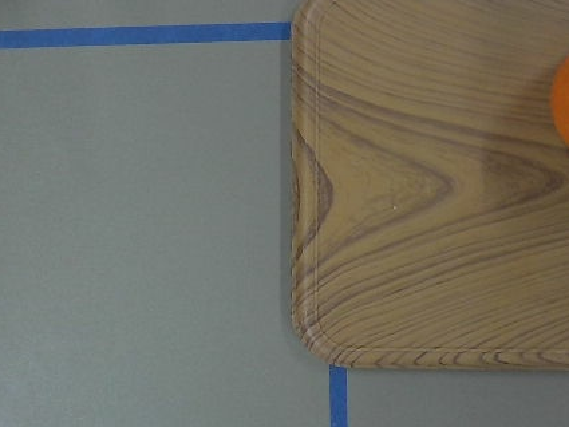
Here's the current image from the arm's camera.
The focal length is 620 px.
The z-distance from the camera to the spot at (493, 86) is 13 in.
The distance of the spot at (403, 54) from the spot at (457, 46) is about 1 in.
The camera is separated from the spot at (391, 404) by 14 in.
